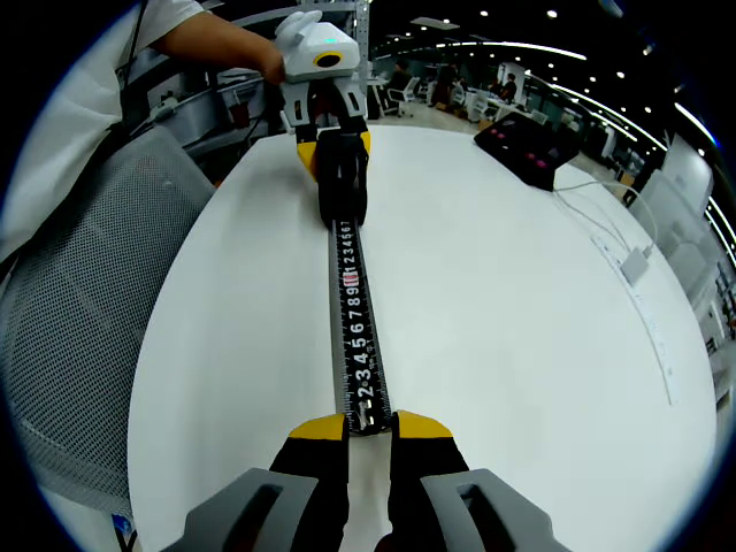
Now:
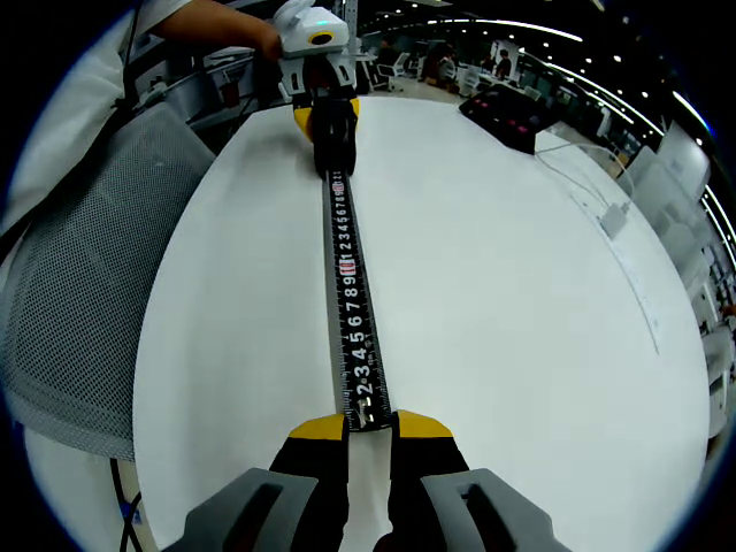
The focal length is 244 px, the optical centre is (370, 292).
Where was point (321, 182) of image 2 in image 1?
[327, 232]
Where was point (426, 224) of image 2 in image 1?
[443, 293]
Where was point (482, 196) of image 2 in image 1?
[505, 250]
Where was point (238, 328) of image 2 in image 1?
[231, 410]
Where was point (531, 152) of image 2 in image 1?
[550, 189]
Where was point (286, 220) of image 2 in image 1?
[285, 281]
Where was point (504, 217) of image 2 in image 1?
[528, 277]
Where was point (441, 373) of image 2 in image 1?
hidden
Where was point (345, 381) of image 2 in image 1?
moved
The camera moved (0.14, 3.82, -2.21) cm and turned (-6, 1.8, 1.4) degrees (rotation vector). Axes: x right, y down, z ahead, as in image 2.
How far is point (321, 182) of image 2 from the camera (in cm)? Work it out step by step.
Match in image 1: (327, 232)
Lens distortion: too large to triangulate
Estimated depth: about 24.1 cm
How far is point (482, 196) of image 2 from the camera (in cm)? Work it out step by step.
Match in image 1: (505, 250)
Lens distortion: too large to triangulate
Estimated depth: about 22.4 cm
